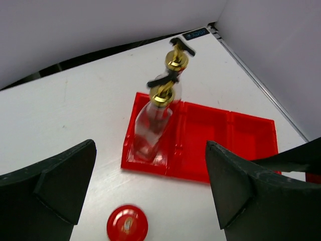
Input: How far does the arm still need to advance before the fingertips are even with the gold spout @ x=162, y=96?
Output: 11.1 cm
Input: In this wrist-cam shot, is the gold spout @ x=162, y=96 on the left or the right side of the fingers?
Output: right
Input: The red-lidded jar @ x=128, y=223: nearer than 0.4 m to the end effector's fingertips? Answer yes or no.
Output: yes
